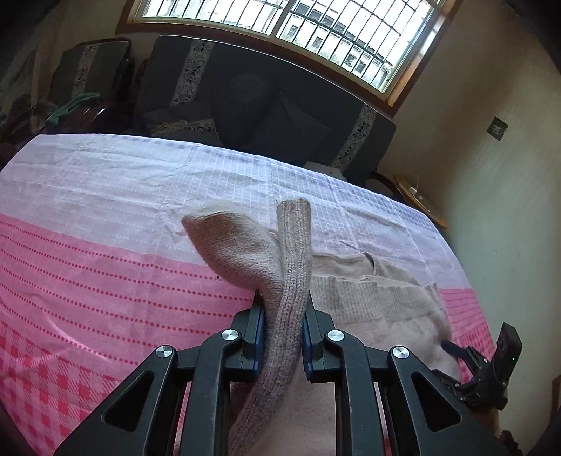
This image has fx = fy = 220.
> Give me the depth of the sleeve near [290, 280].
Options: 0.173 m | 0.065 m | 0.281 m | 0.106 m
0.106 m
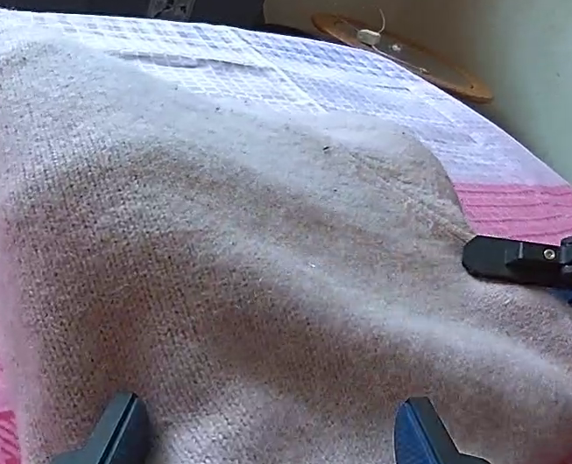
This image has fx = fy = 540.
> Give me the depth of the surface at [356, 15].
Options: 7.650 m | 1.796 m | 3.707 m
1.796 m
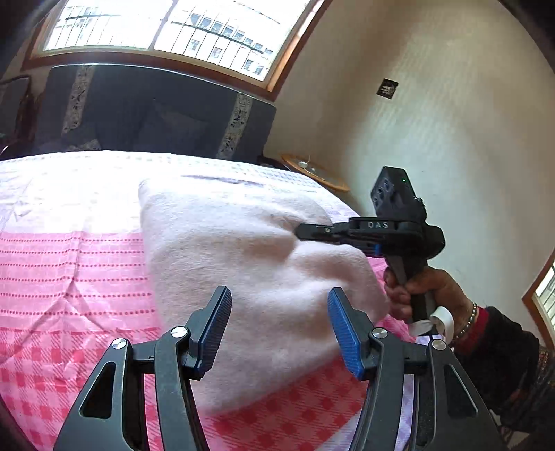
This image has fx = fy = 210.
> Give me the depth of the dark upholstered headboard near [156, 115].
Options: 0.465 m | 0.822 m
0.822 m
